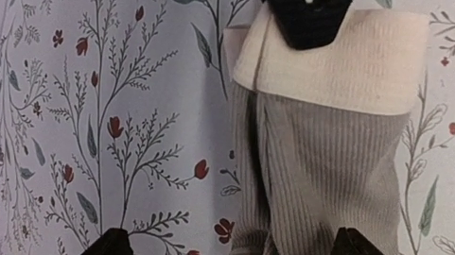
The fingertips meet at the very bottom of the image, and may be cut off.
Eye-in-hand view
Question: What's the approach-axis offset to the ribbed cloth located at 316,149 from the fingertips?
Answer: 2.5 centimeters

Question: Which way is the ribbed cloth located at 316,149 from the fingertips, left or right, and how far?
Answer: 2.9 centimeters right

Question: How much up or down, in end-effector terms, separates the jaws' aim from the ribbed cloth located at 316,149?
Answer: 2.0 centimeters up

